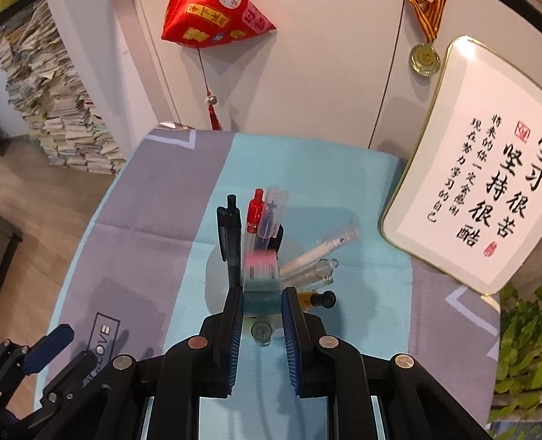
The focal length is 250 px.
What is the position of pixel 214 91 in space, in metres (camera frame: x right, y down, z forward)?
(-0.133, -0.313, 0.540)

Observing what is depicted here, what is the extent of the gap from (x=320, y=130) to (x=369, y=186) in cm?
31.4

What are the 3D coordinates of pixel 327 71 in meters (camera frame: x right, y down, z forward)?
(0.116, -0.301, 0.435)

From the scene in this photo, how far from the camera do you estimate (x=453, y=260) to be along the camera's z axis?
23.0cm

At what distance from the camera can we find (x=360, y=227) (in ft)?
0.924

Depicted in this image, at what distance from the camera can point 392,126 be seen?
49.8cm

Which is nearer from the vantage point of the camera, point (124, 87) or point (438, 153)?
point (438, 153)

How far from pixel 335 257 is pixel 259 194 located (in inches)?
5.83

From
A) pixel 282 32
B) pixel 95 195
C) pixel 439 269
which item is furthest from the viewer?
pixel 95 195

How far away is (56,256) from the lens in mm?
850

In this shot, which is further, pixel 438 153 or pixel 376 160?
pixel 376 160

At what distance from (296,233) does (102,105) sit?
0.675 m

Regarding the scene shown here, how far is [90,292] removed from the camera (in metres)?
0.246

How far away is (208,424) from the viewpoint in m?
0.177

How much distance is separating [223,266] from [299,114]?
482 millimetres

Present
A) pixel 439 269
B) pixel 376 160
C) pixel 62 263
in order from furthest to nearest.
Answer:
pixel 62 263
pixel 376 160
pixel 439 269

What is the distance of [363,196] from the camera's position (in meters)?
0.304

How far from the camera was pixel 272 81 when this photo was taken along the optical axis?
0.488 metres

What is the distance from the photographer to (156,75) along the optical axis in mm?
511

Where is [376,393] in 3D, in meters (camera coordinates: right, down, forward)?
(0.035, 0.056, 0.062)

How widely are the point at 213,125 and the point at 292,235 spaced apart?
34.2 centimetres

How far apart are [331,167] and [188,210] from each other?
0.642 feet

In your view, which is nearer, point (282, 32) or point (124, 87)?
point (282, 32)
